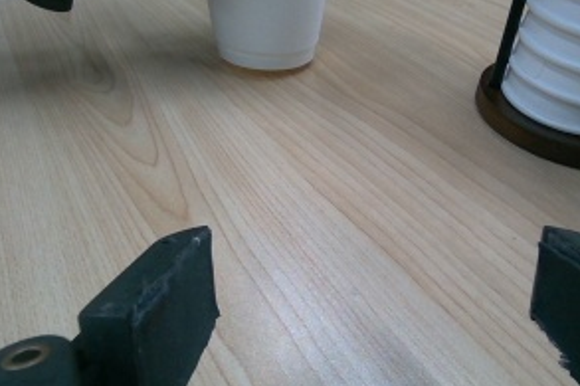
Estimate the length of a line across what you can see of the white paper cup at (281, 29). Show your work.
True span ≈ 6.2 cm
Opposite edges: (214, 29), (319, 29)
Span in pixels = 319 − 214 = 105 px
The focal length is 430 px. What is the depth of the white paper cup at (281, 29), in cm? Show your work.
Depth = focal length × true span ÷ span in pixels = 430 × 6.2 ÷ 105 = 25.4 cm
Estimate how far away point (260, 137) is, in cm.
21.4
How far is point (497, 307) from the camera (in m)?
0.150
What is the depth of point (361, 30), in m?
0.318
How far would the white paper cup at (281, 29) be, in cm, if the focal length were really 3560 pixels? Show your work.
Depth = focal length × true span ÷ span in pixels = 3560 × 6.2 ÷ 105 = 210.2 cm
